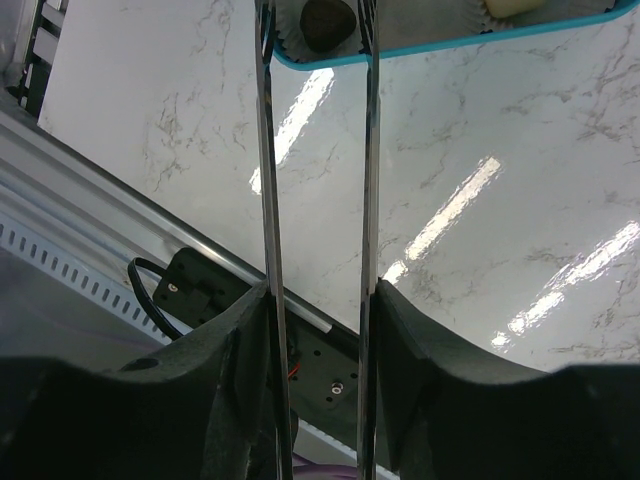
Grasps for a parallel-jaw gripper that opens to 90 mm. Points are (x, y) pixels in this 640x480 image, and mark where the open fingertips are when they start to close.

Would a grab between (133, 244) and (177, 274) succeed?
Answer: Yes

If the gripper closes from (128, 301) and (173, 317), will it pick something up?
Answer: No

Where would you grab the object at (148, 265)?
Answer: [[122, 263], [176, 282]]

